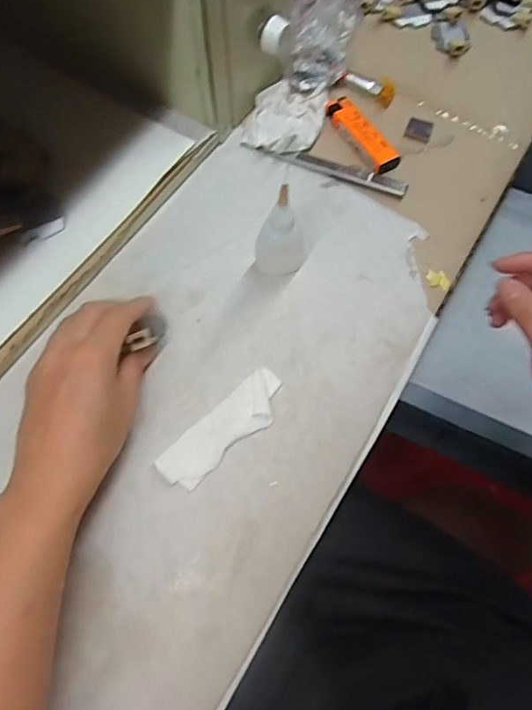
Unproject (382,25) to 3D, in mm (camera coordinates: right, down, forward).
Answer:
(114, -324, 477)

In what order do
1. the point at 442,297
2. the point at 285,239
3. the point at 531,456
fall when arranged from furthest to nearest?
the point at 531,456 → the point at 442,297 → the point at 285,239

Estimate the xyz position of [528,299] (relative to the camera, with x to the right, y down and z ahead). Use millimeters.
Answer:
(161, -34, 308)

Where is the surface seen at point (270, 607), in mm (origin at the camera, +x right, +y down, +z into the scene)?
(2, 140, 293)

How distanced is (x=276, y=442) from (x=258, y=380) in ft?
0.14

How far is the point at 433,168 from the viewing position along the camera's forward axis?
41.5cm

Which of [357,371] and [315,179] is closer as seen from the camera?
[357,371]

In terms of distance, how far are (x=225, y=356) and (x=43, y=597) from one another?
172 mm

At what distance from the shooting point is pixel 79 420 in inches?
10.72

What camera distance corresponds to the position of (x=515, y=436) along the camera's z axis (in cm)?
45.7

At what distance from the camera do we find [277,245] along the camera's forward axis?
0.33 m

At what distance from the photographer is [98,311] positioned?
30.7 cm

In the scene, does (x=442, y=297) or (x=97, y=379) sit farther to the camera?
(x=442, y=297)

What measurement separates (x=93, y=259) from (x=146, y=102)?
14.5cm

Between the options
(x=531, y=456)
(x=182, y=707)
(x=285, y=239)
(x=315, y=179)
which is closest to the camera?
(x=182, y=707)

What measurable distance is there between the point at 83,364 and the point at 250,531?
0.14m

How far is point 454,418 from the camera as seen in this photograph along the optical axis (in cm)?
46.6

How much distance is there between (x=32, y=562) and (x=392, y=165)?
0.37 meters

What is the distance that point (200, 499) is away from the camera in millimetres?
313

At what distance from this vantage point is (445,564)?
395mm

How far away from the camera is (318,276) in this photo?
37.2 cm

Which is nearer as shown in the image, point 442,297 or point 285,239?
point 285,239

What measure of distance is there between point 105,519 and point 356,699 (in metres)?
0.19
